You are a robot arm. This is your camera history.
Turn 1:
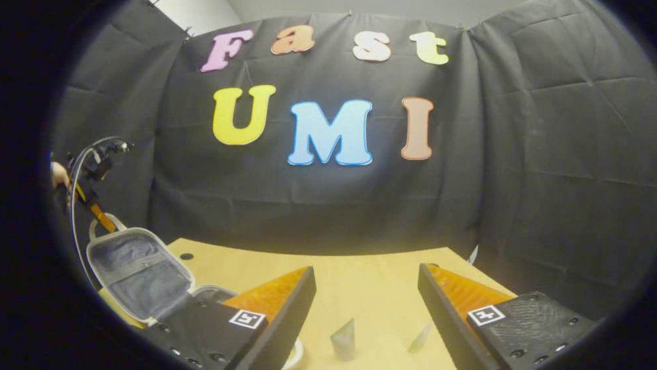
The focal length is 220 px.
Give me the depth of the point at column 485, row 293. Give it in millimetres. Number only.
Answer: 77
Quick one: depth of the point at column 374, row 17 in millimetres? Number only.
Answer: 734
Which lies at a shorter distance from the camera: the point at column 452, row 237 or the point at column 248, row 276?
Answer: point at column 248, row 276
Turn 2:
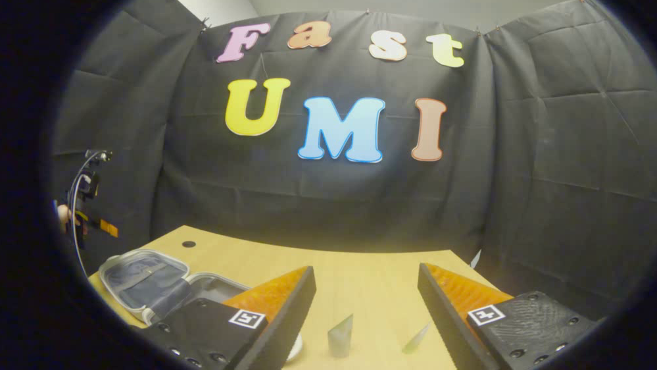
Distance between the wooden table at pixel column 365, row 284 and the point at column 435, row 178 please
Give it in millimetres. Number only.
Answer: 549
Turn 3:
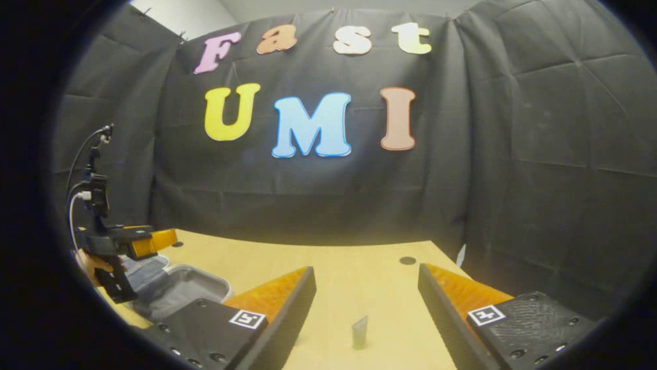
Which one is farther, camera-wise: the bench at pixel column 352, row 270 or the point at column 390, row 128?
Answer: point at column 390, row 128
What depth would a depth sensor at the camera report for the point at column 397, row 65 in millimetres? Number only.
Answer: 749
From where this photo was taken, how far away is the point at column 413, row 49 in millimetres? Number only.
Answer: 727
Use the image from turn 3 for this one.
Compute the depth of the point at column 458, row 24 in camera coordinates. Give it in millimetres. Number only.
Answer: 640
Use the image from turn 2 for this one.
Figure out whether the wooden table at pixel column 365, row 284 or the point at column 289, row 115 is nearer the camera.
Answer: wooden table at pixel column 365, row 284
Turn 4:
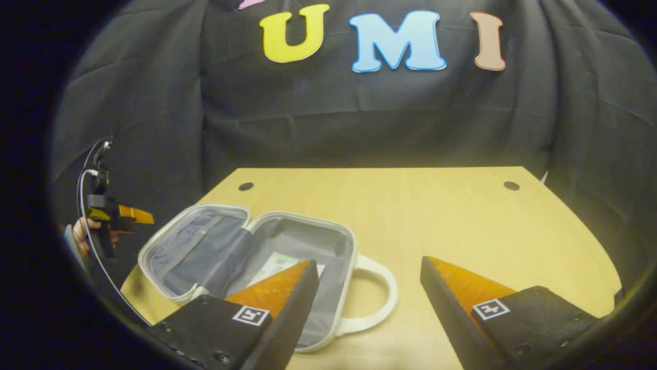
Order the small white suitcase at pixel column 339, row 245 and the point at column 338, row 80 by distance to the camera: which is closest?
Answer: small white suitcase at pixel column 339, row 245
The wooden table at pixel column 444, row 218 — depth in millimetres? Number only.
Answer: 418
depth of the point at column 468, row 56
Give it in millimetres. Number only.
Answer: 482
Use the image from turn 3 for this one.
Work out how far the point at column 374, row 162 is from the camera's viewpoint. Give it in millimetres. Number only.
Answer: 810
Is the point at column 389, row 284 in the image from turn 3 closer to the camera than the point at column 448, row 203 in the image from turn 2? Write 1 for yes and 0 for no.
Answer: 1
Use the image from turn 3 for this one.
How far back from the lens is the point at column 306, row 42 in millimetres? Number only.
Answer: 784
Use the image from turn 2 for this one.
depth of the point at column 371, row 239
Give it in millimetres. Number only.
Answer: 832
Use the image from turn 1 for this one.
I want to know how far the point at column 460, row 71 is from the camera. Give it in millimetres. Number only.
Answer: 723
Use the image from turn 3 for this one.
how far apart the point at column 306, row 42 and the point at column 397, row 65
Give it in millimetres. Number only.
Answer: 458
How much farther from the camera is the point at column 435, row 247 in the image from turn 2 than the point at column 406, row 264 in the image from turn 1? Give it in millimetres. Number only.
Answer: 176
